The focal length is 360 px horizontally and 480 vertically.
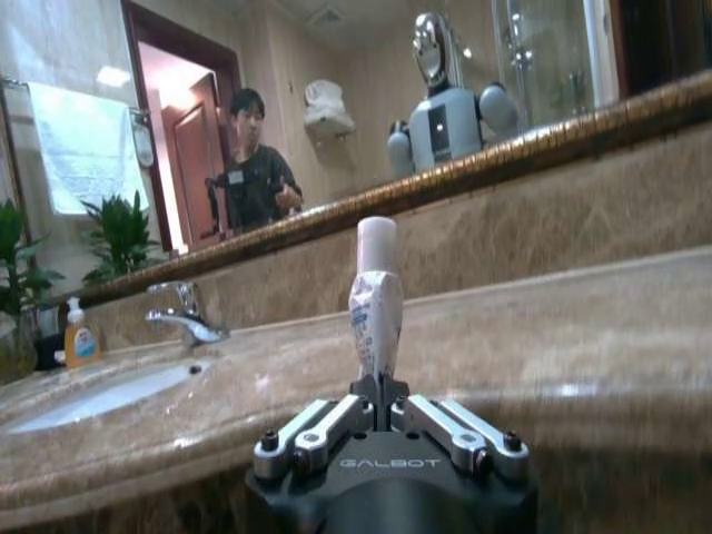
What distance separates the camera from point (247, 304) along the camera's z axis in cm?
90.2

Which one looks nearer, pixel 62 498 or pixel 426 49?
pixel 62 498

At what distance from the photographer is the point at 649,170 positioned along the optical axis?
0.467 m

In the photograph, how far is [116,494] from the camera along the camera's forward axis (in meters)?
0.301

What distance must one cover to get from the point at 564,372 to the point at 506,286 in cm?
32.1

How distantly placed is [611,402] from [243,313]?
2.729 feet

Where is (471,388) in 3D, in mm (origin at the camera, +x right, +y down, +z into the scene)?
(77, 58, 251)

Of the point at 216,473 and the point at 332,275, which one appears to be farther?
the point at 332,275

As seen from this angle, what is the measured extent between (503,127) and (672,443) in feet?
4.365

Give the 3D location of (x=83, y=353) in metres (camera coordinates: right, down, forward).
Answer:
(-0.873, 0.181, 1.138)

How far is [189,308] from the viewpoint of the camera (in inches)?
33.86

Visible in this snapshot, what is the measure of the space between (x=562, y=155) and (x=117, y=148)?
6.200ft

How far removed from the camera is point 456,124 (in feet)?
4.636

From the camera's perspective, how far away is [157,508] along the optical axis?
30.5 centimetres

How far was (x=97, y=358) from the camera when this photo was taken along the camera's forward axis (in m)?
1.160

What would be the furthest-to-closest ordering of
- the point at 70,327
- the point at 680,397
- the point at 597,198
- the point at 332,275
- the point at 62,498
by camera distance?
the point at 70,327 → the point at 332,275 → the point at 597,198 → the point at 62,498 → the point at 680,397

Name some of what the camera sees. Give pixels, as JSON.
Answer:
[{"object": "tube", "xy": [375, 306]}, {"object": "sink", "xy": [100, 392]}]

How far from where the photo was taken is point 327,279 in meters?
0.788
